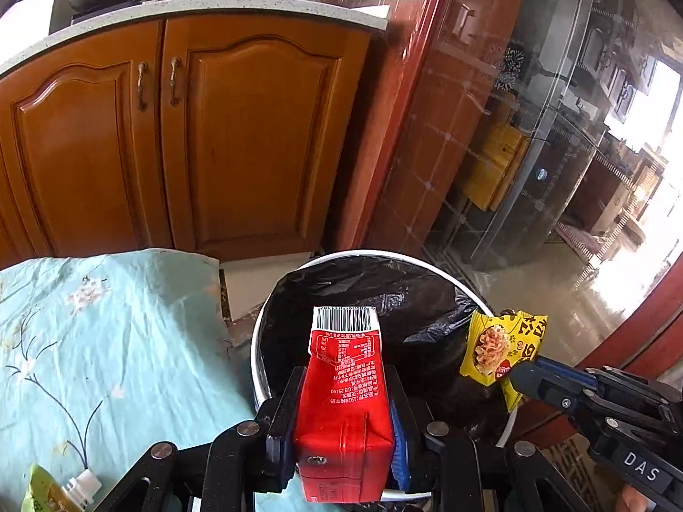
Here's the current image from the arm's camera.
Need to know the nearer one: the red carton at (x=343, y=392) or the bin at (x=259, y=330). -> the red carton
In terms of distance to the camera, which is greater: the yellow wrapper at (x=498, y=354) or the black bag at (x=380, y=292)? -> the black bag
